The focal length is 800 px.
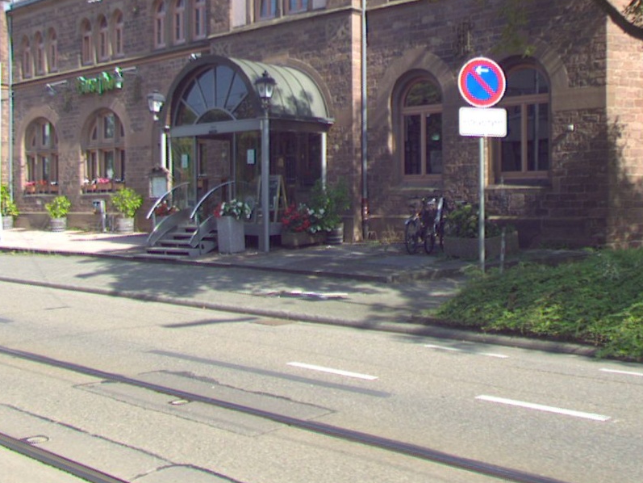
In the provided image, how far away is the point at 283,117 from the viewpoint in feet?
56.9

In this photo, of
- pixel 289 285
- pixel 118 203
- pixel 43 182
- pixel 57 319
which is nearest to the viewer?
pixel 57 319

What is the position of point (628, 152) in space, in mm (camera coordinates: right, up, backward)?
(5690, 1612, -14704)

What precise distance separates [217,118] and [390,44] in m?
5.10

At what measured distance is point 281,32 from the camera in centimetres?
1959

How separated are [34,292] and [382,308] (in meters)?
7.36

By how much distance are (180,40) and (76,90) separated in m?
5.24

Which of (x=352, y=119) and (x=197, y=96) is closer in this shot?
(x=352, y=119)

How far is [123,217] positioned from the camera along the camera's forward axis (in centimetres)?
2439

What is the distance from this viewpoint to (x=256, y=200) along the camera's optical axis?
20.5 m

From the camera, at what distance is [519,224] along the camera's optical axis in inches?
621

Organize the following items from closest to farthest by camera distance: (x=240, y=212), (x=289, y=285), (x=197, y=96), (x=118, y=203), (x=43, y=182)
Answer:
(x=289, y=285) → (x=240, y=212) → (x=197, y=96) → (x=118, y=203) → (x=43, y=182)

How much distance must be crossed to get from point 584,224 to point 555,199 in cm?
77

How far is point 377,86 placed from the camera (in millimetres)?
18090

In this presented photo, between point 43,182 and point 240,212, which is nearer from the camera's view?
point 240,212

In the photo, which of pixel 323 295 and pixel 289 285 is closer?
pixel 323 295

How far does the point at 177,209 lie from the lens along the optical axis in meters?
19.5

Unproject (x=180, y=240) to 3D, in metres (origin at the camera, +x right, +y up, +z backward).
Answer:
(-3.25, 0.04, -18.65)

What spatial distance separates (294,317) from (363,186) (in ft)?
26.1

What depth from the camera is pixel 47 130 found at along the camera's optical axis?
2828 cm

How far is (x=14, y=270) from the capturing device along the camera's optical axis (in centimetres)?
1835

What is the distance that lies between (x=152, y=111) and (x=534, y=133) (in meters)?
11.5

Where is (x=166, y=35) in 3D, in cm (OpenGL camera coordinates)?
(-453, 582, -2333)
